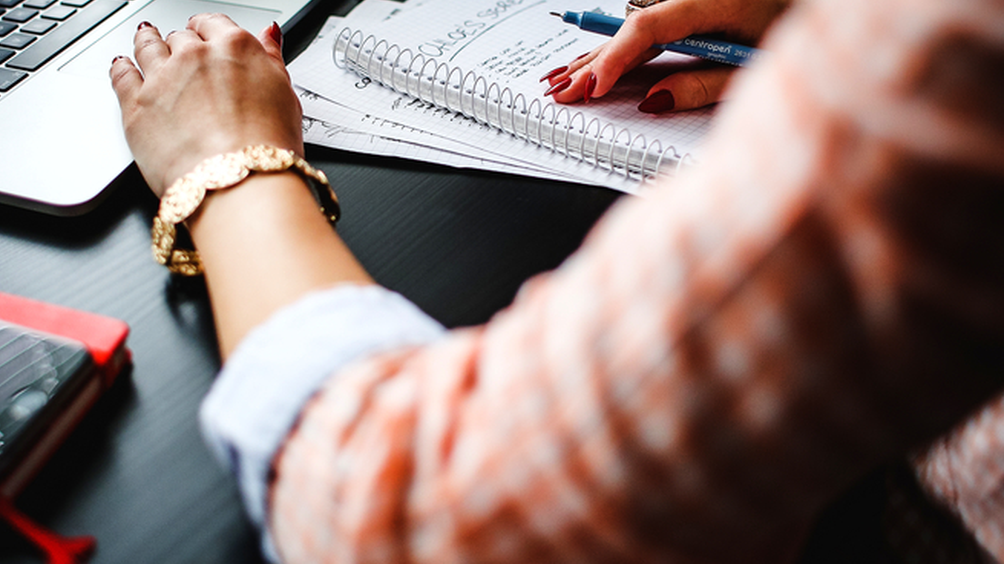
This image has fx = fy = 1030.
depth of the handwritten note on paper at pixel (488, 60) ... 52 centimeters.
